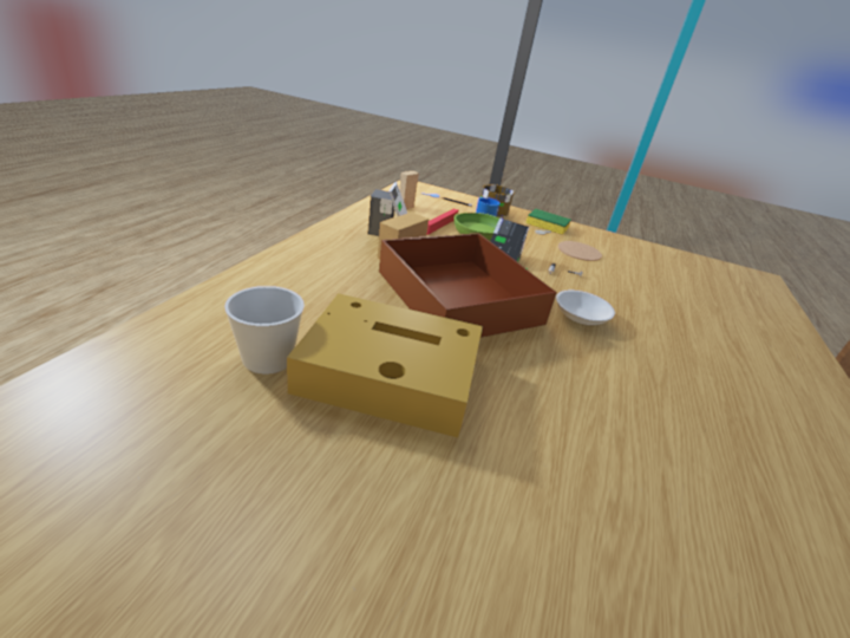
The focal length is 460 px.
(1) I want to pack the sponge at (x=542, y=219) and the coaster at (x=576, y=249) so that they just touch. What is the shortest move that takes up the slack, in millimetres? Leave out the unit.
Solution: 46
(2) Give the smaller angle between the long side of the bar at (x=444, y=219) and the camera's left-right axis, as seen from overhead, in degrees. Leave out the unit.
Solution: 60
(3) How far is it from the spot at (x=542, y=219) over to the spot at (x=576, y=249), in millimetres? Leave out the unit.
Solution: 139
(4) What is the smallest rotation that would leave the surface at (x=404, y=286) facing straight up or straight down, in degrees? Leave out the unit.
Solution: 90
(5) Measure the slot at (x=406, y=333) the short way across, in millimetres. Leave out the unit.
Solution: 21
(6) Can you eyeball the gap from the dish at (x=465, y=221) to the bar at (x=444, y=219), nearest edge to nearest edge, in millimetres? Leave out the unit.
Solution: 15
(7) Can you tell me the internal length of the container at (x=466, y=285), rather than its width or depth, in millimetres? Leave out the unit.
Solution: 230
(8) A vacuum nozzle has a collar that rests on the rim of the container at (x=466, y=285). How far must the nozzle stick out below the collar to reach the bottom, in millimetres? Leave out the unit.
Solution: 60
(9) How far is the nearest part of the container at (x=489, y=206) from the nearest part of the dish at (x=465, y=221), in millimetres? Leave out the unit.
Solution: 24
